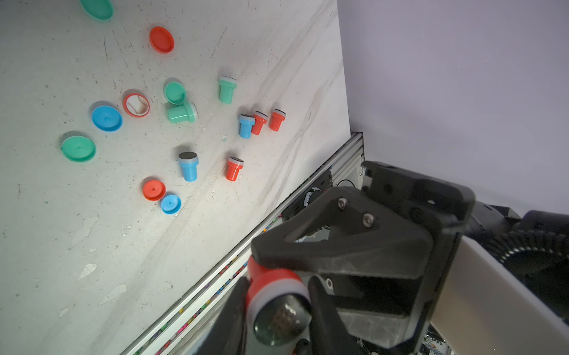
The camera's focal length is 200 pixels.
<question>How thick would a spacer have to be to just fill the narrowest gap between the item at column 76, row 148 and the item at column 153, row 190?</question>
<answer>0.060 m</answer>
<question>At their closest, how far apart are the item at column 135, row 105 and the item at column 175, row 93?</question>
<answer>0.024 m</answer>
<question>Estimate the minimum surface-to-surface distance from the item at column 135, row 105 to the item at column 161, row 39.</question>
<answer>0.057 m</answer>
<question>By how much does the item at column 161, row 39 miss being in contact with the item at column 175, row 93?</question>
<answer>0.033 m</answer>
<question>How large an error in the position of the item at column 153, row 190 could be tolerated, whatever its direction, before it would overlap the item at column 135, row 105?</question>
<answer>0.077 m</answer>
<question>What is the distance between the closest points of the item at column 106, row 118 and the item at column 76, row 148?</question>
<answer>0.015 m</answer>
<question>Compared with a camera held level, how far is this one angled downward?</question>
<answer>43 deg</answer>
